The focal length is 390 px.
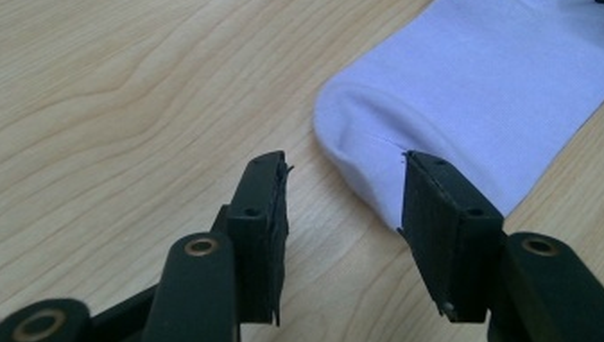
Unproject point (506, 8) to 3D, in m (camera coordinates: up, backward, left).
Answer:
(0.074, -0.173, -0.093)

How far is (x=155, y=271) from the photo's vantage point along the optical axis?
0.124 meters

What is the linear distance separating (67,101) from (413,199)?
0.135m

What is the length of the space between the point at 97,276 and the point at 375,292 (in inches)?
3.46

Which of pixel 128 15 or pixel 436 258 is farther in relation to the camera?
pixel 128 15

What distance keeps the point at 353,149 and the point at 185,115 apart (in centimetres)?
6.5

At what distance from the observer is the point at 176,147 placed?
5.61 inches

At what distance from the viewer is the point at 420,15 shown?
0.171 m

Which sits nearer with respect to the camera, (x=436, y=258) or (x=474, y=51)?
(x=436, y=258)

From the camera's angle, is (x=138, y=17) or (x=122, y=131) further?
(x=138, y=17)

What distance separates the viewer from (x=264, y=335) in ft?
0.385

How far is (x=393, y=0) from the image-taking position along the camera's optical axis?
0.583 feet

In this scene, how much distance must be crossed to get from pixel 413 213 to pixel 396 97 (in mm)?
69

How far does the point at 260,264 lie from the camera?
0.247 feet

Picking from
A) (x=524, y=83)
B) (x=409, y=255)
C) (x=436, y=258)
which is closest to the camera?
(x=436, y=258)

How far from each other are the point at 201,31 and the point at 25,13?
3.10 inches

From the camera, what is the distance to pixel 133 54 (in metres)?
0.160

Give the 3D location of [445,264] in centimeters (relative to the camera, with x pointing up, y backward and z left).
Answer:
(-1.8, -7.7, -2.8)

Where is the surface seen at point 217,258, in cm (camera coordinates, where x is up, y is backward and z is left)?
(-1.5, -6.6, 1.4)

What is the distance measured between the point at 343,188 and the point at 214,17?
0.320ft

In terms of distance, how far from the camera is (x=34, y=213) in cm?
13.1

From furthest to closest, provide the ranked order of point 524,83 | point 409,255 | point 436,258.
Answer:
1. point 524,83
2. point 409,255
3. point 436,258

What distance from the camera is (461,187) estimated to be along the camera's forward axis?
0.263 ft
